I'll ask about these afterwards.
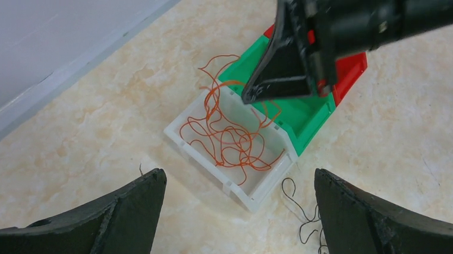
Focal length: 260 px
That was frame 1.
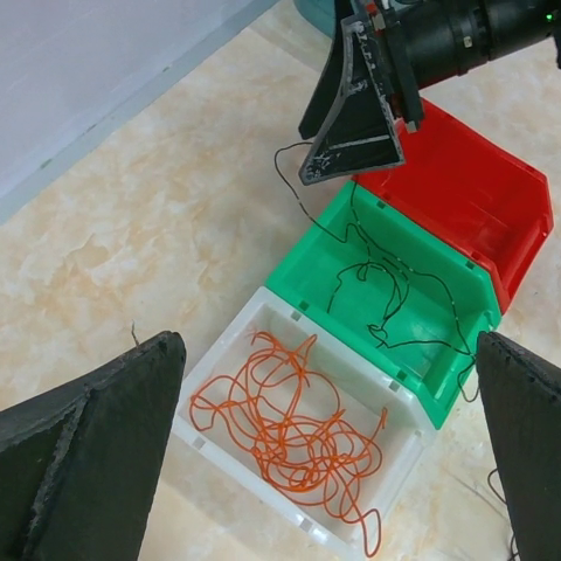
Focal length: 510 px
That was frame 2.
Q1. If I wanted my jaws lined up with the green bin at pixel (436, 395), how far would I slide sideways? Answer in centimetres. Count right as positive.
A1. +8.7

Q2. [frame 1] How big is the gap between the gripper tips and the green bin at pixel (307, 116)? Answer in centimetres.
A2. 36.6

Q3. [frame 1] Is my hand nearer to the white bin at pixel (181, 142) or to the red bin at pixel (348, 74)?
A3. white bin

